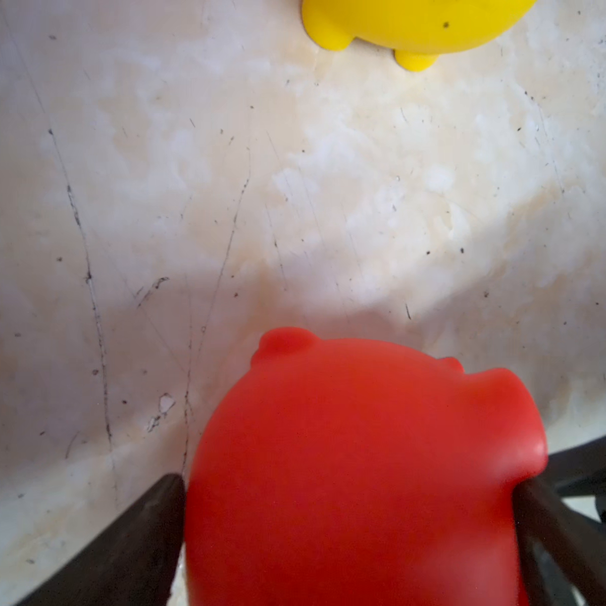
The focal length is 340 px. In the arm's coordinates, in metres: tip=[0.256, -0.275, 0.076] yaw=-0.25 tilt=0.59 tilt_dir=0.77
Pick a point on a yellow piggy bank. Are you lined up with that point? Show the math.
Yellow piggy bank: pixel (426, 28)
Spot straight below the gripper: (345, 492)
Gap right in the image ≈ 0.044 m
Gap up in the image ≈ 0.155 m
Image right, in the arm's axes = (cos(yaw), sin(yaw)) = (cos(-0.25), sin(-0.25)) = (0.969, -0.247)
Image up, in the arm's axes = (-sin(yaw), cos(yaw)) = (0.247, 0.969)
Move = gap right × image right + gap up × image up = 0.044 × (0.969, -0.247) + 0.155 × (0.247, 0.969) = (0.081, 0.139) m
Target = tip + move = (0.256, -0.275) + (0.081, 0.139) = (0.337, -0.136) m
Distance to move = √(0.081² + 0.139²) = 0.161 m
Lined up (within 0.02 m)? 0.161 ≥ 0.02, so no
